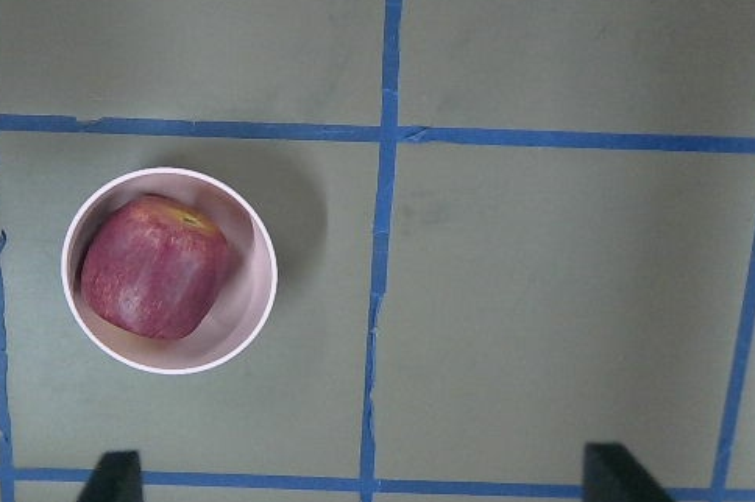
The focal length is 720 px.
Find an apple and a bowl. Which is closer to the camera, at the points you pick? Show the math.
Apple: pixel (153, 272), depth ≈ 39.7 cm
Bowl: pixel (236, 317), depth ≈ 44.0 cm
Depths: 39.7 < 44.0
Answer: apple
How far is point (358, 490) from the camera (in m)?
0.488
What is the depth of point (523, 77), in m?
0.428
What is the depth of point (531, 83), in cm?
42.8
